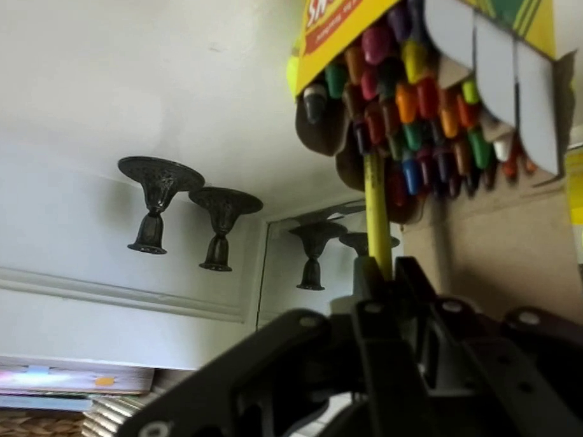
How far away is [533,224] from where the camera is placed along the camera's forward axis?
0.140 m

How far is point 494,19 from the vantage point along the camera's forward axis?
12.5 centimetres

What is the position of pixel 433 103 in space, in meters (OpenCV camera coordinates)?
(0.041, -0.034, 0.135)

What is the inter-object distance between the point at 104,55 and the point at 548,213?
0.957ft

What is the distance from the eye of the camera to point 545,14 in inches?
5.51

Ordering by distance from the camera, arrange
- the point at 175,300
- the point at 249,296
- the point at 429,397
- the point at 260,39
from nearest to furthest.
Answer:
the point at 429,397 < the point at 260,39 < the point at 175,300 < the point at 249,296

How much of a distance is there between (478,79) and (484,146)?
2.4cm

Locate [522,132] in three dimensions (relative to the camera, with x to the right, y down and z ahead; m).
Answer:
(0.064, -0.024, 0.128)

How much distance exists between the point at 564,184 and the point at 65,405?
73.2 centimetres

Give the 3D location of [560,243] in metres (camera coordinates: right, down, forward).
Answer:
(0.079, 0.007, 0.134)

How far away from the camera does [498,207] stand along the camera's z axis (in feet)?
0.489

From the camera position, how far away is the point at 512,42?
12.9cm

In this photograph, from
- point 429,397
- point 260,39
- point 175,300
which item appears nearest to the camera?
point 429,397

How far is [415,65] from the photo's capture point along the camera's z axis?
0.421 feet

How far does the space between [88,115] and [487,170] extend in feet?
1.179

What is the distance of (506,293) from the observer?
14.6cm

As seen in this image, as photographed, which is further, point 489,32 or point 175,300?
point 175,300

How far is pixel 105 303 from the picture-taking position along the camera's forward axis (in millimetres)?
514

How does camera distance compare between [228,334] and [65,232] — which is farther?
[228,334]

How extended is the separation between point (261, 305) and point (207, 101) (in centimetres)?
33.4

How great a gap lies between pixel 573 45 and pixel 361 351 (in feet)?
0.790

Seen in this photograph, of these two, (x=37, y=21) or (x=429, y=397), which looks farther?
(x=37, y=21)

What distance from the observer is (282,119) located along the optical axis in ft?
1.236
